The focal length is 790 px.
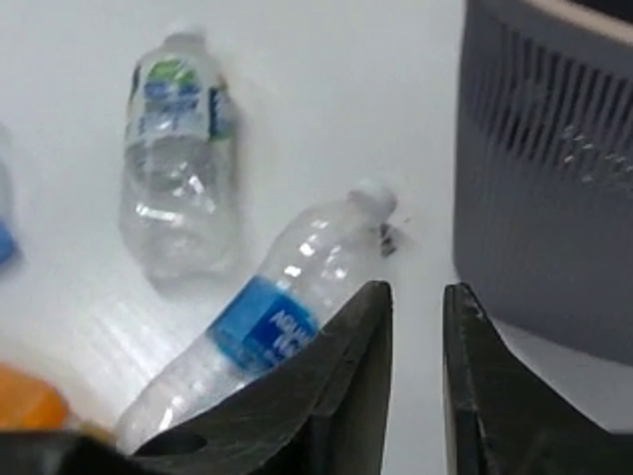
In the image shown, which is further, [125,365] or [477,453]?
[125,365]

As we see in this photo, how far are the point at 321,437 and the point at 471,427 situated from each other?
0.015 m

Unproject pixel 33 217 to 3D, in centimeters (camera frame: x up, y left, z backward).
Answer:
(1.5, 19.8, -59.6)

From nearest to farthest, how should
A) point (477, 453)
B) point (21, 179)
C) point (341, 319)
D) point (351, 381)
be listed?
point (477, 453) < point (351, 381) < point (341, 319) < point (21, 179)

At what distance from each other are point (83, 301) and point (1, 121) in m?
0.177

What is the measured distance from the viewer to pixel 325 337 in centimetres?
11.5

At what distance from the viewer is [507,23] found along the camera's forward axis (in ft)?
0.961

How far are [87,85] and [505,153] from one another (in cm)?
40.4

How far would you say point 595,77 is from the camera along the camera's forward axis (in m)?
0.287

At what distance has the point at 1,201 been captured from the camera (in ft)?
1.962

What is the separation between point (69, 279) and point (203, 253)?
0.094 meters

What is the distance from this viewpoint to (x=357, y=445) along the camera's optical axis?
0.337 ft

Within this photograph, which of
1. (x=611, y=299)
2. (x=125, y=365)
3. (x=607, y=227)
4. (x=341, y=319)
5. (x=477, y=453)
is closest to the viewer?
(x=477, y=453)

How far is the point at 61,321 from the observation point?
1.815 ft

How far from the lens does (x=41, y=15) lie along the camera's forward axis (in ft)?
2.284

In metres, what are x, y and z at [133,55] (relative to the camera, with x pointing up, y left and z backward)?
(0.150, 0.148, -0.667)

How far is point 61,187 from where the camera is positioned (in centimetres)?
60.6

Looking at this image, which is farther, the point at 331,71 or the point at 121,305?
the point at 331,71

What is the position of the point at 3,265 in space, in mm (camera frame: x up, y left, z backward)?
(-18, 211, -577)

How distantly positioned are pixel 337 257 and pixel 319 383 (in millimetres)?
457

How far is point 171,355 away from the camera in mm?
535

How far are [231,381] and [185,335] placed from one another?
6.1 cm
